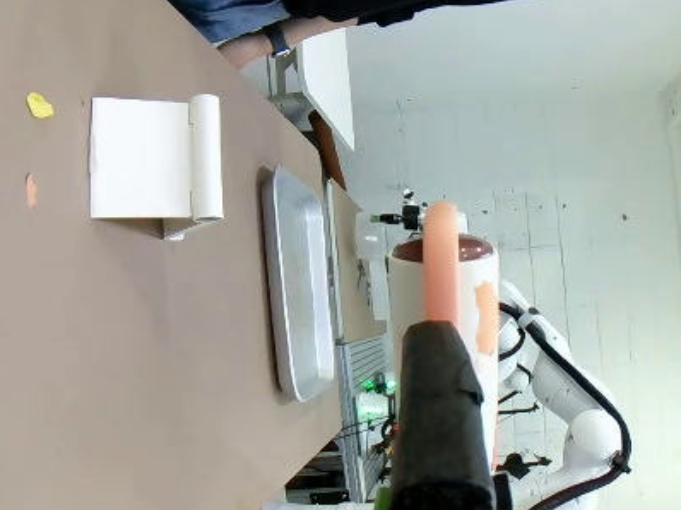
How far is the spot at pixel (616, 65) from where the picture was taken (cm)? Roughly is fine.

348 centimeters.

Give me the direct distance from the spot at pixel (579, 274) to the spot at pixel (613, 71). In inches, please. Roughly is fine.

53 inches.

